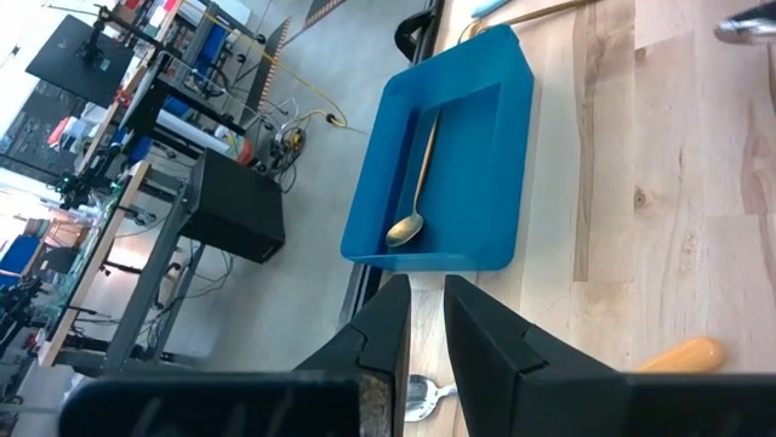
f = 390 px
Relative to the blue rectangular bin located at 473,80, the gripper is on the left.
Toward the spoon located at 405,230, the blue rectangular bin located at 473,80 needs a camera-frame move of 84 mm to the left, 181 mm down and 33 mm back.
